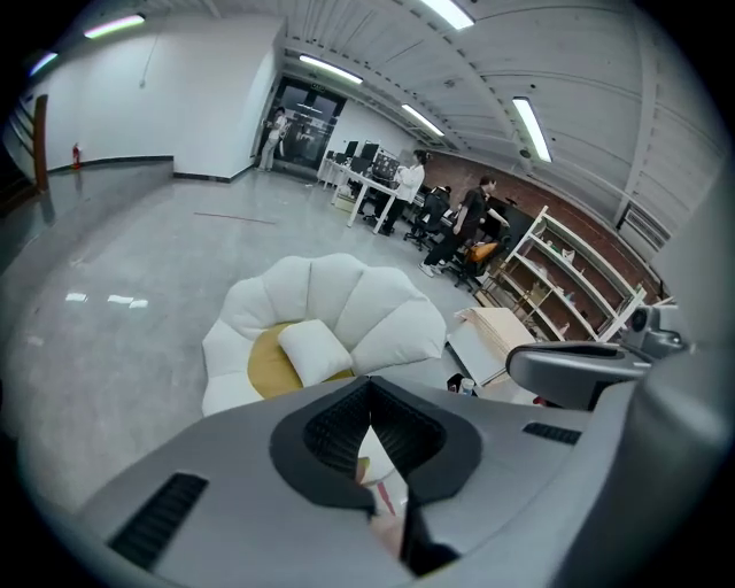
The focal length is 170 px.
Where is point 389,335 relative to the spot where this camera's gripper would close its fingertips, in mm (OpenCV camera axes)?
(66, 88, 457)

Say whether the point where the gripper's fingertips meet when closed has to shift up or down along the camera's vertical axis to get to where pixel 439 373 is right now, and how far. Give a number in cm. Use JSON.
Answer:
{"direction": "down", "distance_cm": 18.8}

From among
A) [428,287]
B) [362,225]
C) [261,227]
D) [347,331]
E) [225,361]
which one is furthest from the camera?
[362,225]

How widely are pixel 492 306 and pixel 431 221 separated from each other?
71.62 inches

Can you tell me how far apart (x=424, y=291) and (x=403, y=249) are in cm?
109.0

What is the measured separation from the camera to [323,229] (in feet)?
6.892

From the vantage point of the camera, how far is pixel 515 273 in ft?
8.996

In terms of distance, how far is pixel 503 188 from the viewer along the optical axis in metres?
2.896

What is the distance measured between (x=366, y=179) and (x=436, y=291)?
1.776m

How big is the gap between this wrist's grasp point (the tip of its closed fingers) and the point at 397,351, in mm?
440

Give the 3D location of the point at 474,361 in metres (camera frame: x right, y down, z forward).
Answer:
(0.788, 0.498, 1.112)

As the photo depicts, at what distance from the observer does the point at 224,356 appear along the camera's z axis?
1.502 feet

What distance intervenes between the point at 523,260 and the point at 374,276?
10.023ft

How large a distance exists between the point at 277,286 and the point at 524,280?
382.5 cm

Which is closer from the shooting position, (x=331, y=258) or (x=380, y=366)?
(x=380, y=366)

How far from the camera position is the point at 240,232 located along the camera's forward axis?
1332 millimetres

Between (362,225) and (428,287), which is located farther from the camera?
(362,225)

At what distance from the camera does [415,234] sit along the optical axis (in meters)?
3.703

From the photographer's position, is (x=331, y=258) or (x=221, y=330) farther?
(x=331, y=258)

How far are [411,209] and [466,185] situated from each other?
1.648m

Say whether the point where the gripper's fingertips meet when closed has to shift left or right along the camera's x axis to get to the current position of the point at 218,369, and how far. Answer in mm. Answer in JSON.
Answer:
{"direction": "left", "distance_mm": 485}

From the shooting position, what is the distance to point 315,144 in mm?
3822

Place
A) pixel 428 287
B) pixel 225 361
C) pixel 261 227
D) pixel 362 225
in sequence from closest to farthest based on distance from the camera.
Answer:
1. pixel 225 361
2. pixel 261 227
3. pixel 428 287
4. pixel 362 225

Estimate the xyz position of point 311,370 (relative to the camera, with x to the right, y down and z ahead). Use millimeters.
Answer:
(-168, 231, 483)

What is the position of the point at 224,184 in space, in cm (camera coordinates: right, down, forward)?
(-227.3, -174.1, 200.8)

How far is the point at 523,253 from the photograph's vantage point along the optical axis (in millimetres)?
2614

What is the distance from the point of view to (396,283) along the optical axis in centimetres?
64.3
